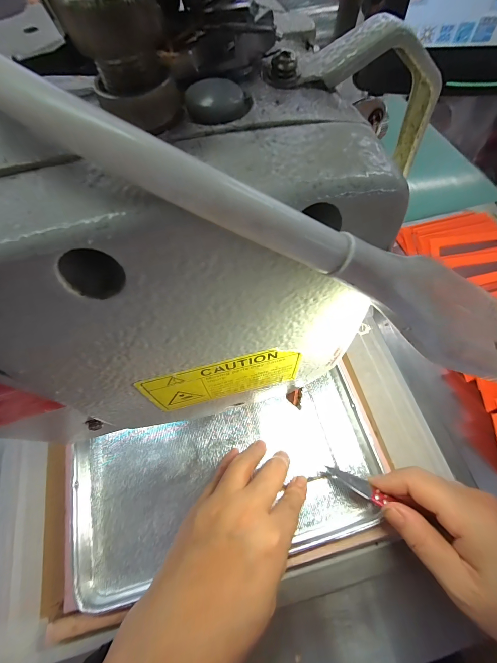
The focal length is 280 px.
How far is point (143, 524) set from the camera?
243 mm

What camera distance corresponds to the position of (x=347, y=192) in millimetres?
59

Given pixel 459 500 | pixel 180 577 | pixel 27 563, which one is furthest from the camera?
pixel 27 563

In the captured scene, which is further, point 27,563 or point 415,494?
point 27,563

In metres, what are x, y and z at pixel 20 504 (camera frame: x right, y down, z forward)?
(-0.206, 0.156, 0.255)

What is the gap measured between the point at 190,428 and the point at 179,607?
13.6 cm

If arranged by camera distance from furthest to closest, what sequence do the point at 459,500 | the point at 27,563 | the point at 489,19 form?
the point at 27,563
the point at 489,19
the point at 459,500

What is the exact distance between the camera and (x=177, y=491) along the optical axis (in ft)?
0.83

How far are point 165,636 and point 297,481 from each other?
137 mm

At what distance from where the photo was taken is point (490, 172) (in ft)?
3.07

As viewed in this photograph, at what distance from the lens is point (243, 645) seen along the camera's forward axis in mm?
152

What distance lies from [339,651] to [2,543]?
0.29m

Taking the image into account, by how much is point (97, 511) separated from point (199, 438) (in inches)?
4.12

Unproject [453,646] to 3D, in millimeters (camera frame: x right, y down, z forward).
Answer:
(159, 244, 219)

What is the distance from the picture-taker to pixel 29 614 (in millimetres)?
221

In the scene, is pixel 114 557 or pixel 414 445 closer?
pixel 114 557

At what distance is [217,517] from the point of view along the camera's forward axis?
18.6cm

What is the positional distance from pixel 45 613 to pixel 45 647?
0.02m

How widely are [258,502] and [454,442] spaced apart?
21.1 cm

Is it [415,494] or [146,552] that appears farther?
[146,552]

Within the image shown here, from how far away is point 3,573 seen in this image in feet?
0.77

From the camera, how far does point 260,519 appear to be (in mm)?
185

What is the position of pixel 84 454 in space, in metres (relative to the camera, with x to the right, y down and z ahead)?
(-0.152, 0.114, 0.262)
